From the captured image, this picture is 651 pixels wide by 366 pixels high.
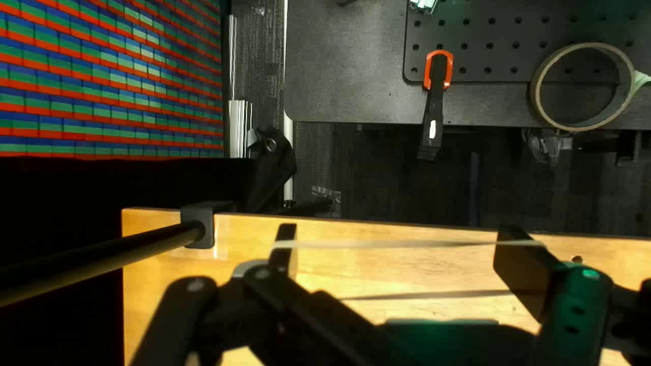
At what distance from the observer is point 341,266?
0.45 metres

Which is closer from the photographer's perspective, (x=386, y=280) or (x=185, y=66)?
(x=386, y=280)

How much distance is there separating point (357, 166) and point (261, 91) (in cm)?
47.0

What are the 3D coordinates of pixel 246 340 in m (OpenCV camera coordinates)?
(-0.025, 0.048, 0.116)

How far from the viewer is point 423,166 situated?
130.4 cm

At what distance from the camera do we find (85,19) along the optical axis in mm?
744

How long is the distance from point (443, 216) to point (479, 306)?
92.8 centimetres

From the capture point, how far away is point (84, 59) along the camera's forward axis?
0.75 m

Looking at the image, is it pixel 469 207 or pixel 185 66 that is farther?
pixel 469 207

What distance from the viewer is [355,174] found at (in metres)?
1.37

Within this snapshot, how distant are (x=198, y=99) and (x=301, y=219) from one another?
867 millimetres

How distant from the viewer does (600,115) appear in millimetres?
369

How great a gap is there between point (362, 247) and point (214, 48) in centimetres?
109.8

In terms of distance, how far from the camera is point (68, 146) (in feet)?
2.34

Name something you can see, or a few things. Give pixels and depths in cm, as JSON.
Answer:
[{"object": "pale elastic", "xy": [396, 245], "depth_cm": 42.6}]

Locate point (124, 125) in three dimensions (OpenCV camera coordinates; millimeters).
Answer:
(-469, -137, 862)

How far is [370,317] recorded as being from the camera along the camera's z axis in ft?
1.45

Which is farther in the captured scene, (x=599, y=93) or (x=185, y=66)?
(x=185, y=66)
